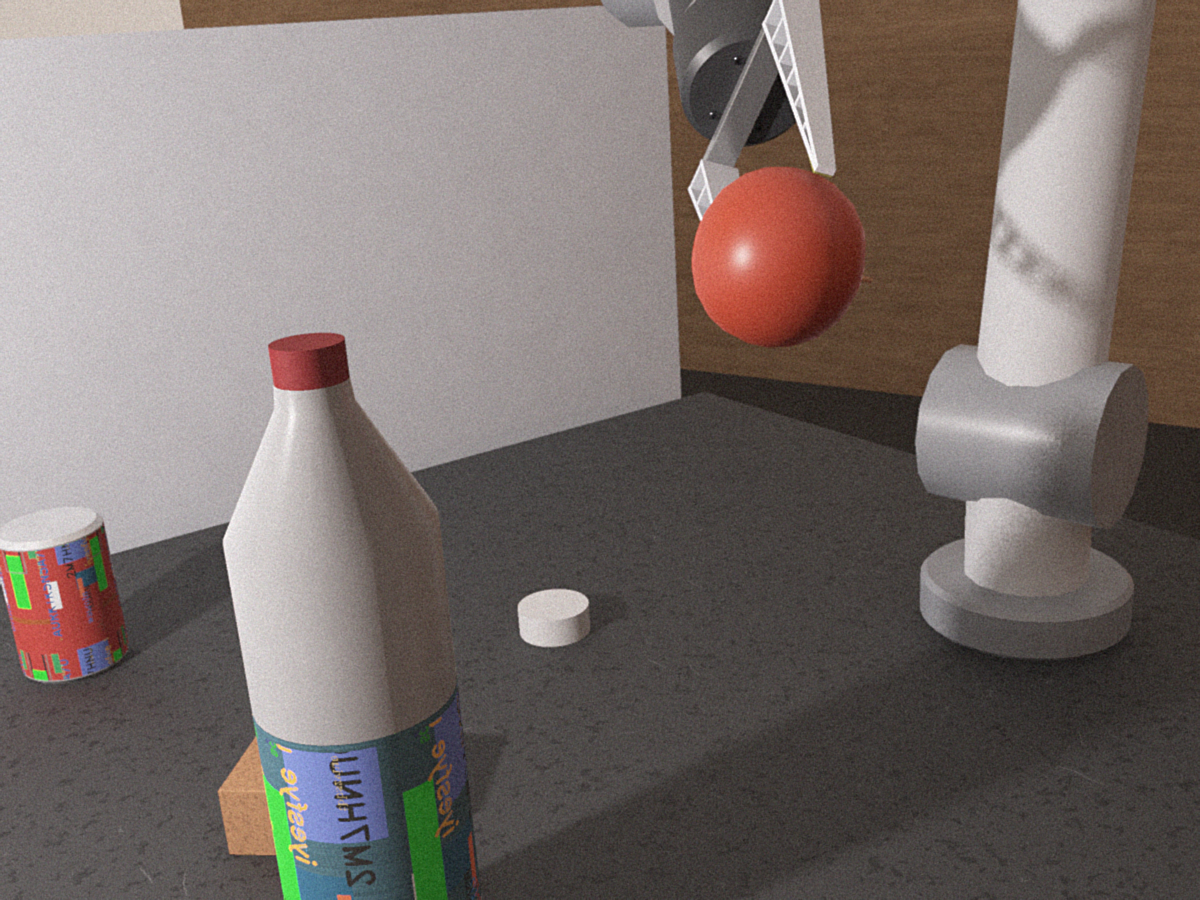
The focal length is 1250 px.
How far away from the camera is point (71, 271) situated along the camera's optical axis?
3.617ft

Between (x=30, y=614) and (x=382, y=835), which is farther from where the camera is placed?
(x=30, y=614)

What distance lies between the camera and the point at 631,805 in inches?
28.06

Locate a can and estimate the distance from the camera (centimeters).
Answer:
(62, 594), 87.1 centimeters

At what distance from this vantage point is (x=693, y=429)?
4.447 ft

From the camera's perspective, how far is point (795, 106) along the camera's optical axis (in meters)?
0.575

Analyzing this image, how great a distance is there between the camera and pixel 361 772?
0.507 meters

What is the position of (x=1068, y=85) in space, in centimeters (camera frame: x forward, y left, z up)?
(77.9, -29.2, 22.7)

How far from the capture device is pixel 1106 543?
101.0 centimetres

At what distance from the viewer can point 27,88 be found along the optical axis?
1.049 m

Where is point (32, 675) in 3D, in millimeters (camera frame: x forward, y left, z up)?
(893, 406, -161)

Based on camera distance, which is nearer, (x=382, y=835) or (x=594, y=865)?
(x=382, y=835)

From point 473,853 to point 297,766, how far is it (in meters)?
0.103

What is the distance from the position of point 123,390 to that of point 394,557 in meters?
0.760

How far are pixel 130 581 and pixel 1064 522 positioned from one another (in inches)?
29.38

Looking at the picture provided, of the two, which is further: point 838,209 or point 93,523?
point 93,523

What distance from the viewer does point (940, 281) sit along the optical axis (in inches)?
161.20

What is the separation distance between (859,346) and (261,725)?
3.979 metres
